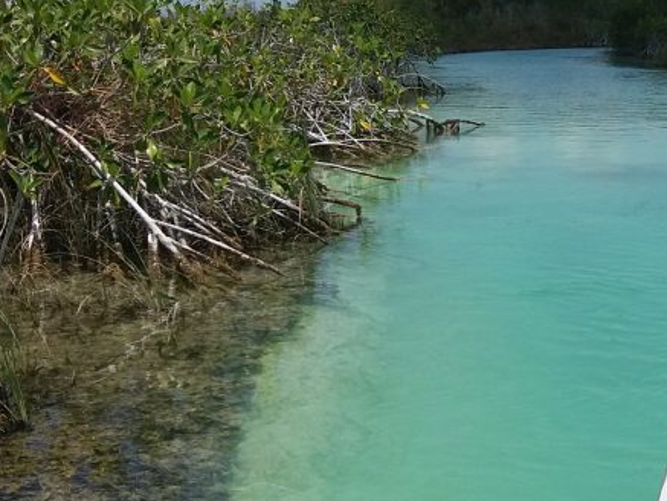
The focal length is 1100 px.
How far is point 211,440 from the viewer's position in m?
4.60

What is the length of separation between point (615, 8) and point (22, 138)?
36.5 m

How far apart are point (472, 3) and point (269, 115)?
39.0 metres

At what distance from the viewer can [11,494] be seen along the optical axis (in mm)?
4033

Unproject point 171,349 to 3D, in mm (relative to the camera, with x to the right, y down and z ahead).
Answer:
(-805, 495, 5656)

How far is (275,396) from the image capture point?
5.13m

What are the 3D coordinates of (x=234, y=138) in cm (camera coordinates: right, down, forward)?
(-61, -70, 696)

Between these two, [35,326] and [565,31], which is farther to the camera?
[565,31]

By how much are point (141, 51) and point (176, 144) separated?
98 cm

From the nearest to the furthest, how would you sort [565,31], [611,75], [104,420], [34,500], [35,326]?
[34,500] < [104,420] < [35,326] < [611,75] < [565,31]

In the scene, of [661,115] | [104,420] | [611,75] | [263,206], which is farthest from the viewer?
[611,75]

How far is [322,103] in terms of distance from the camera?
1045 cm

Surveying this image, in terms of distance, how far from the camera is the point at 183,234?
7.08 m

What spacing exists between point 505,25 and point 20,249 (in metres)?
39.7

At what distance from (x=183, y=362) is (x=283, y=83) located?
11.7 ft

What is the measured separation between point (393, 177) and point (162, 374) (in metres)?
5.75

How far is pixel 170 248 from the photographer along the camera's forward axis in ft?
20.4

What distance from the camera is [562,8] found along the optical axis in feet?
147

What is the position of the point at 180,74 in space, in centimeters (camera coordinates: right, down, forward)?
(-89, -104, 658)

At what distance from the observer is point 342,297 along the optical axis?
6.78 metres

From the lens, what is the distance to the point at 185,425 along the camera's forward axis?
4747 mm

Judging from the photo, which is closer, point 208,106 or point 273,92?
point 208,106

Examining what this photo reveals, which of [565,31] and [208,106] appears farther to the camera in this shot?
[565,31]
